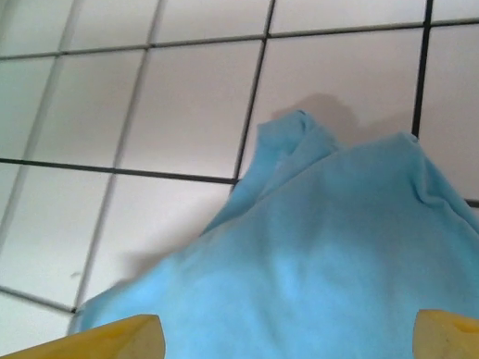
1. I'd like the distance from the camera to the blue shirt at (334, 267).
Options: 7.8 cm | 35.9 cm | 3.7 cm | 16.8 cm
16.8 cm
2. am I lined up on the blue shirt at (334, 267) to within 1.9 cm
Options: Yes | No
No
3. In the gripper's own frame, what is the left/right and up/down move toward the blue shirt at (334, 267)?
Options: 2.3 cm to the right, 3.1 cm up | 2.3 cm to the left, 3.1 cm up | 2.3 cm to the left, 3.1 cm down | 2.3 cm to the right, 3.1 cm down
2.3 cm to the right, 3.1 cm down
